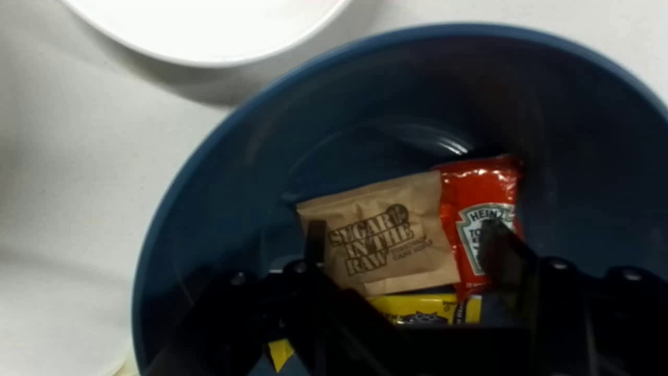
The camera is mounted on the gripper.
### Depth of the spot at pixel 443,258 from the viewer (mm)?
About 154 mm

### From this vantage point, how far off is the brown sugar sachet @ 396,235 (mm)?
About 153 mm

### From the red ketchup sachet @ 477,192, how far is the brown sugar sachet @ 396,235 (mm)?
About 35 mm

